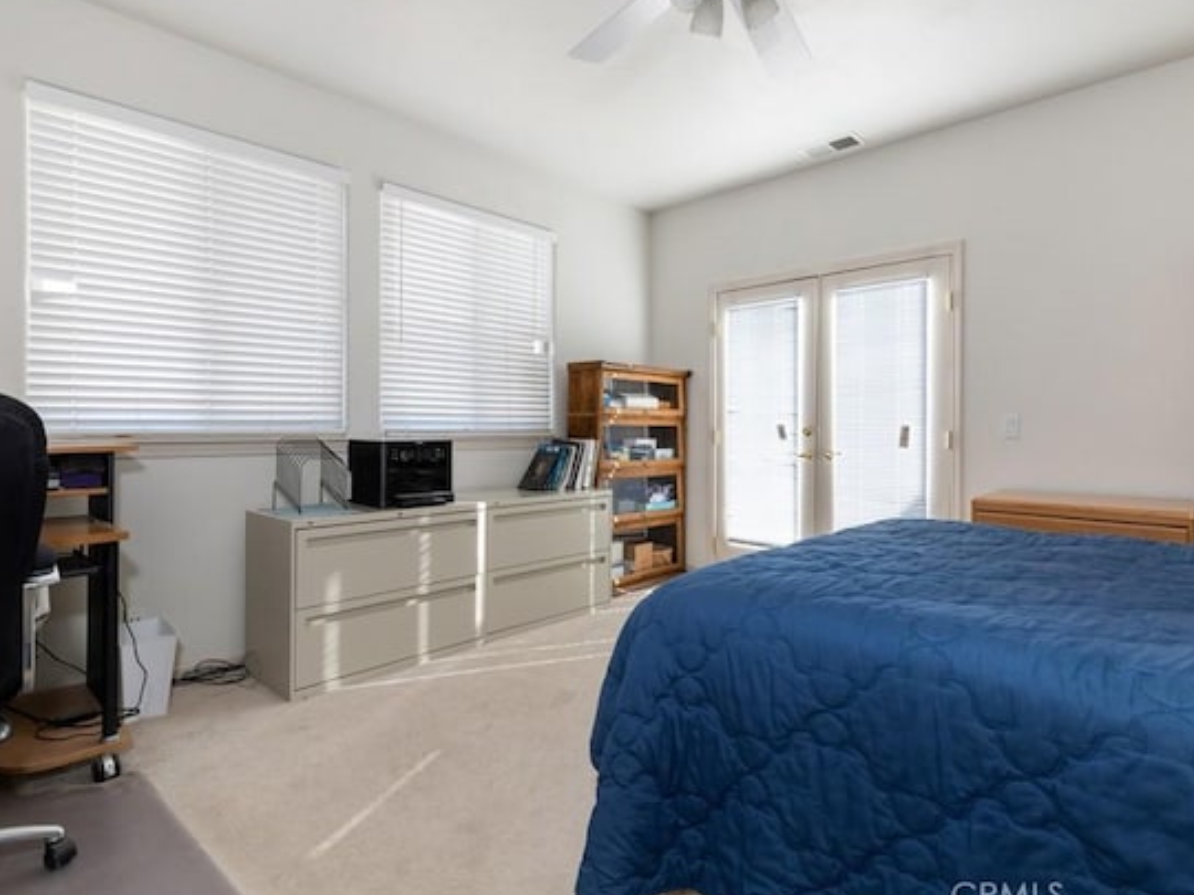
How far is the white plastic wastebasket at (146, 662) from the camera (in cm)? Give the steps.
Edges: (149, 616), (149, 719)
Real size ≈ 36.9 cm
Size in pixels = 719 − 616 = 103 px
Focal length ≈ 660 px
Depth = focal length × real size ÷ size in pixels = 660 × 36.9 ÷ 103 = 236.4 cm
